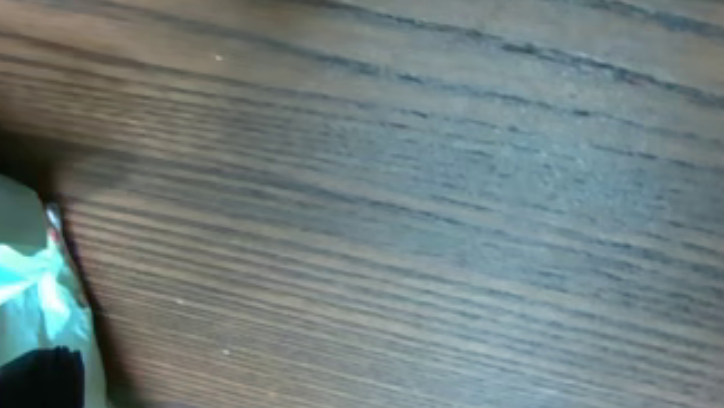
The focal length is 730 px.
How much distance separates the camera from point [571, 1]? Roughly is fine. Roughly 0.09 m from the viewpoint.
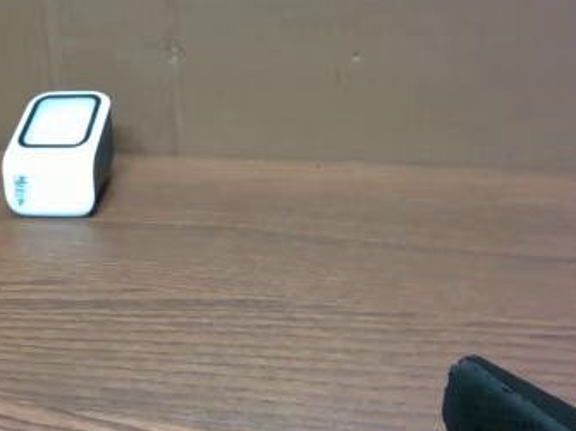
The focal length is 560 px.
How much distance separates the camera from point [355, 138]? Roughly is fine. Roughly 0.62 m from the viewpoint.
